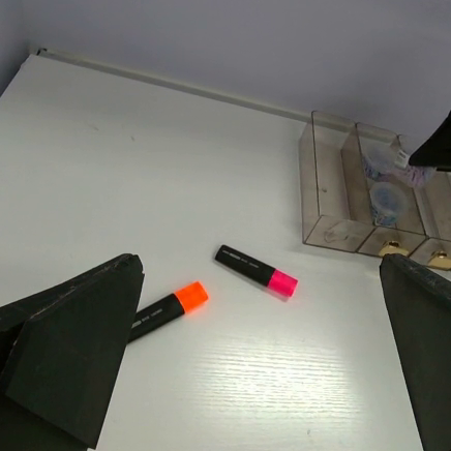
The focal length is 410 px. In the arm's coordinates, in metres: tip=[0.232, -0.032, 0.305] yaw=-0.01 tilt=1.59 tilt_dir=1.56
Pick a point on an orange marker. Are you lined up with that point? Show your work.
Orange marker: pixel (175, 304)
Going straight down, the gripper lands at: (175, 438)
Gap right in the image ≈ -0.020 m
Gap up in the image ≈ 0.124 m
Image right, in the arm's axes = (cos(yaw), sin(yaw)) = (cos(-0.01), sin(-0.01)) = (1.000, -0.010)
Image up, in the arm's axes = (-sin(yaw), cos(yaw)) = (0.010, 1.000)
Move = gap right × image right + gap up × image up = -0.020 × (1.000, -0.010) + 0.124 × (0.010, 1.000) = (-0.019, 0.124) m
Target = tip + move = (0.232, -0.032) + (-0.019, 0.124) = (0.213, 0.092) m
Distance to move = √((-0.019)² + 0.124²) = 0.125 m
Lined up (within 0.02 m)? 0.125 ≥ 0.02, so no
